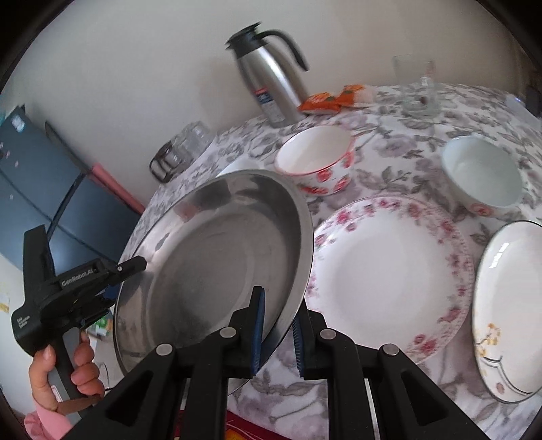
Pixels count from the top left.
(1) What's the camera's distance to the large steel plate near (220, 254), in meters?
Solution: Estimated at 0.195 meters.
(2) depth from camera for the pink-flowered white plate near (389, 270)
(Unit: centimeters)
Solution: Estimated at 18.8 centimeters.
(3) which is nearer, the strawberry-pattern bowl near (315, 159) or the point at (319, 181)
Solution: The point at (319, 181), by the look of it.
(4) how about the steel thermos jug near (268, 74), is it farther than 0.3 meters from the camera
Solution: yep
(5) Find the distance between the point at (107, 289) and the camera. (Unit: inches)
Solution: Maybe 7.5 inches.
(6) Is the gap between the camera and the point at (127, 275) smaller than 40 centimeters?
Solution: yep
